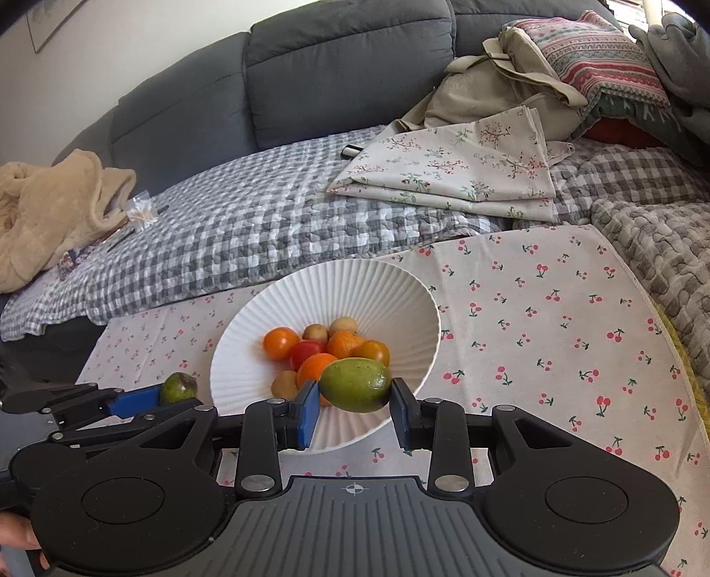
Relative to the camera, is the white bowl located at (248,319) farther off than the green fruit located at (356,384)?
Yes

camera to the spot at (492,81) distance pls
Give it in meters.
It's about 0.488 meters away.

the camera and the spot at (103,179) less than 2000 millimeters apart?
Yes

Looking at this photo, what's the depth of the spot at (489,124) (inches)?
The spot at (489,124) sits about 17.5 inches away.

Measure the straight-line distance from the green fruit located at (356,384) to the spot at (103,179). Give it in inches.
Straight line: 46.9 inches.

